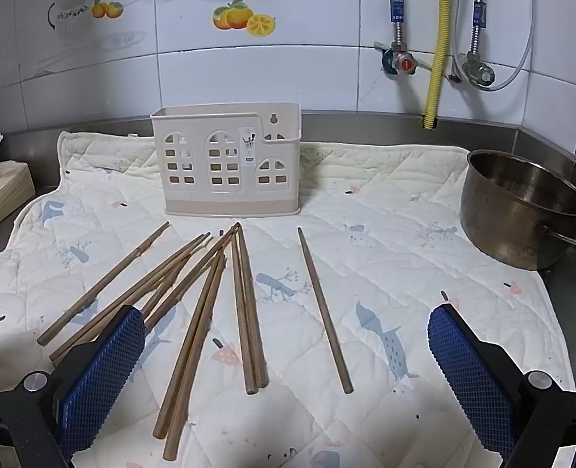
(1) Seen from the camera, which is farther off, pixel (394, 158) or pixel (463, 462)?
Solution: pixel (394, 158)
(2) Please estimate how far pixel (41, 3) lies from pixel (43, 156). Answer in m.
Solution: approx. 0.311 m
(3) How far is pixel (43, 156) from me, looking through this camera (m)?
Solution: approx. 0.565 m
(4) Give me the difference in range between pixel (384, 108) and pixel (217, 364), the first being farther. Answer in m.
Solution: approx. 0.271 m
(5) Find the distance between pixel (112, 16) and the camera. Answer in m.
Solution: approx. 0.457 m
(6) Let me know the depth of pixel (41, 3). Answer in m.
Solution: approx. 0.426 m
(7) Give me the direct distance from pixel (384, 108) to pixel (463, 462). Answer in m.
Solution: approx. 0.512 m
